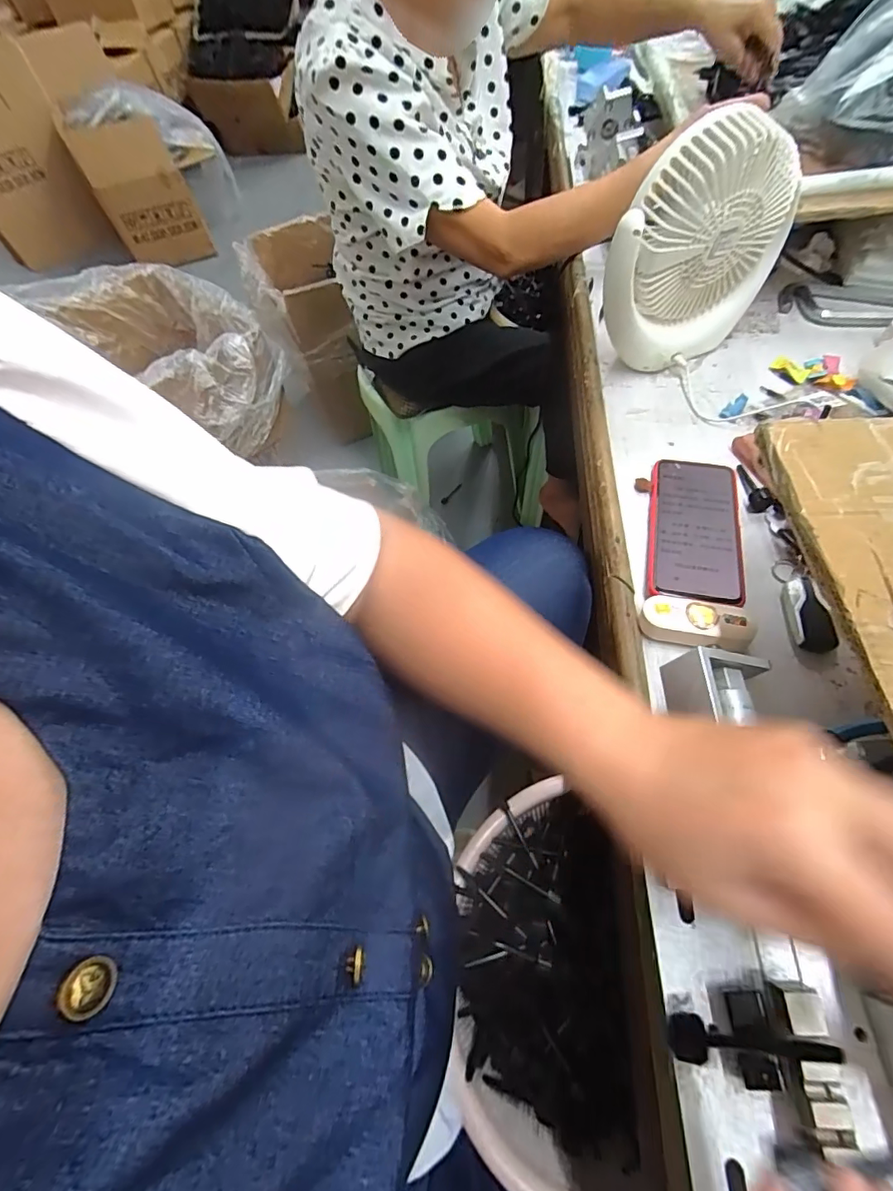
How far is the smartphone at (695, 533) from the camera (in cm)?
45.0
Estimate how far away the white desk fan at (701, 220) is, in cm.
50.6
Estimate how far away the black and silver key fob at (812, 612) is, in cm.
40.6
